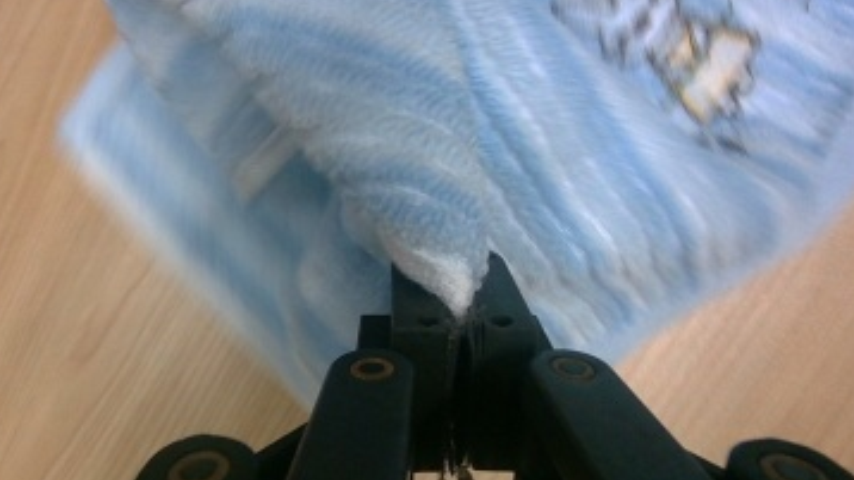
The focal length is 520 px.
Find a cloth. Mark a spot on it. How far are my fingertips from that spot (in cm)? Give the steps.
Where the fingertips would meet: pixel (437, 304), depth ≈ 11.4 cm
Cloth: pixel (626, 132), depth ≈ 15.1 cm
Forward = object depth − fingertip depth = 15.1 − 11.4 = 3.7 cm
Right of the fingertips ≈ 5.8 cm
Down from the fingertips ≈ -4.8 cm
Total distance = √(forward² + right² + down²) = √(3.7² + 5.8² + (-4.8)²) = 8.4 cm
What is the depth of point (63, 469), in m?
0.178
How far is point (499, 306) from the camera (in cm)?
8.8
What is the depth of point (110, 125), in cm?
16.6
